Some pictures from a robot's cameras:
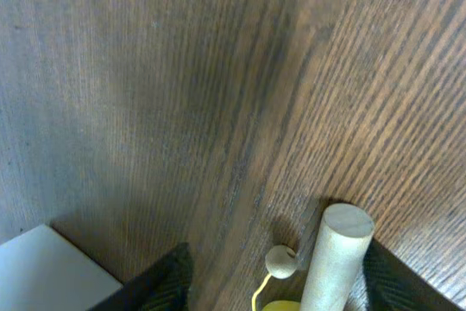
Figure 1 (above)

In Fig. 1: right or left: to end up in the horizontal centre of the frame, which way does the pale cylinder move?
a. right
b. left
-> b.
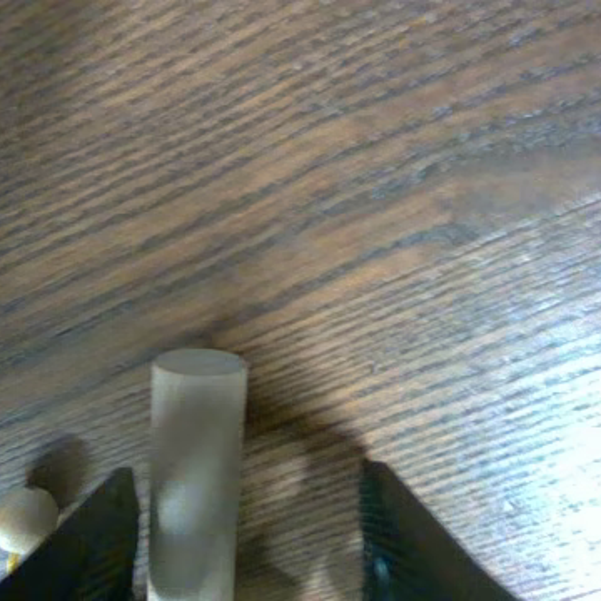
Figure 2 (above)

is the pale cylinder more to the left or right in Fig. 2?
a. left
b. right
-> a.
